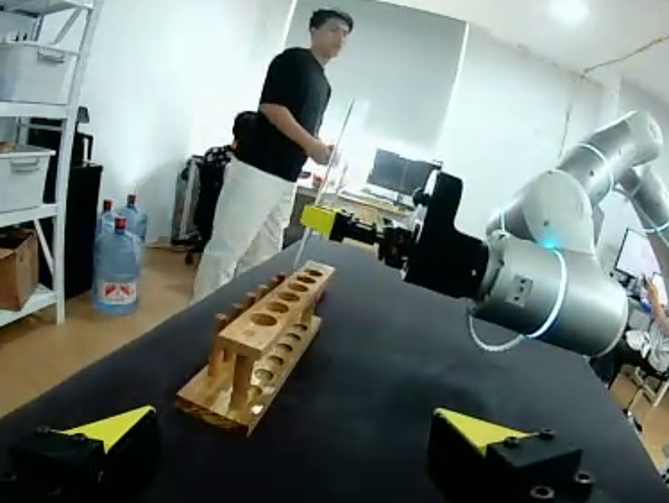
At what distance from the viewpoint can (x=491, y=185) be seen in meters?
2.75

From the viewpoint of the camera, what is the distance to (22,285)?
1.15 metres

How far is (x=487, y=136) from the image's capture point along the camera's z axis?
2.68 metres

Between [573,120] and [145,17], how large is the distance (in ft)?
10.33

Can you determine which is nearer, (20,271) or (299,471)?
(299,471)

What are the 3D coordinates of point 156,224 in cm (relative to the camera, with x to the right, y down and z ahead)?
(-136.6, -22.3, 268.1)

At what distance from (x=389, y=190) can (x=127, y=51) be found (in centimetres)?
208.4

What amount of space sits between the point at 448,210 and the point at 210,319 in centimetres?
29.9

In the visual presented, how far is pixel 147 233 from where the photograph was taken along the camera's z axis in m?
2.60

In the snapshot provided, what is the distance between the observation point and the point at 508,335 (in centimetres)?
66.8

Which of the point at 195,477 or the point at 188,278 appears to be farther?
the point at 188,278

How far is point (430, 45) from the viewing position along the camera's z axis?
2.59m

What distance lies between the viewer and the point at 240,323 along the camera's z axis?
0.28 meters

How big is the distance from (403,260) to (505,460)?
311 mm

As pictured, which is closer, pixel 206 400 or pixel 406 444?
pixel 206 400

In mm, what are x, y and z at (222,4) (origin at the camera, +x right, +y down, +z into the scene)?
(-793, -1921, 2358)

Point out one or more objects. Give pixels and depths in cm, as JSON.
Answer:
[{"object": "rack", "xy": [262, 342], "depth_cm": 26.0}]

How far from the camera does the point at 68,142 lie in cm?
122.2
